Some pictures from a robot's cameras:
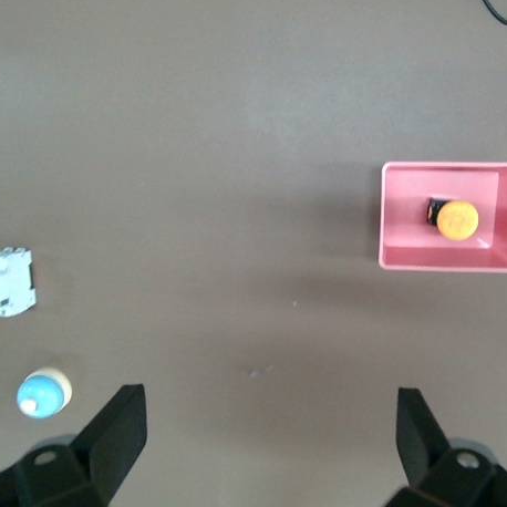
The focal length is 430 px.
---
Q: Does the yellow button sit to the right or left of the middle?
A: right
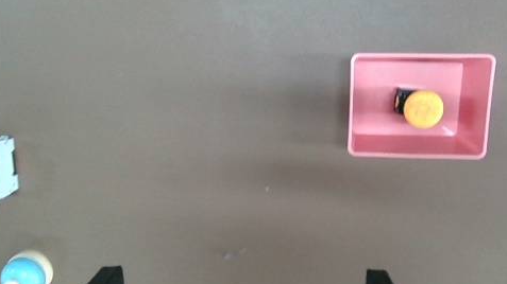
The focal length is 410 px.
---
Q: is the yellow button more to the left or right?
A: right
